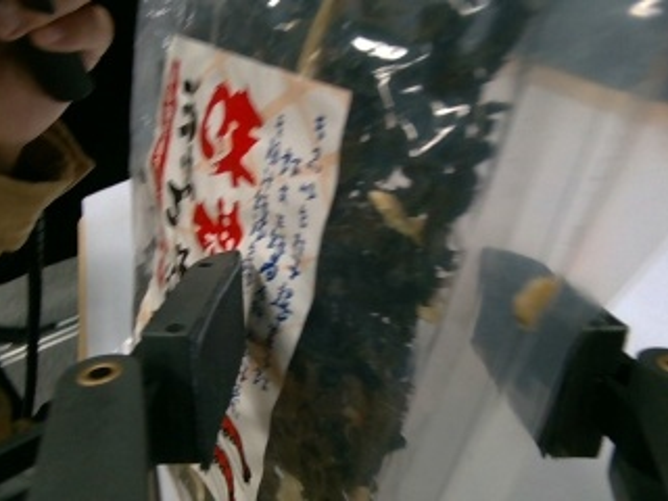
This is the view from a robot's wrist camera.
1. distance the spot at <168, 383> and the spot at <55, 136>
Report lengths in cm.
27.2 centimetres
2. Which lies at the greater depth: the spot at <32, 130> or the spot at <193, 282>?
The spot at <32, 130>
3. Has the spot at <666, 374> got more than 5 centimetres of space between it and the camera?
Yes
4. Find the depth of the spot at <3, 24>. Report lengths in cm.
18.4 centimetres
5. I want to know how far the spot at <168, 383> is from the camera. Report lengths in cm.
6.9 centimetres
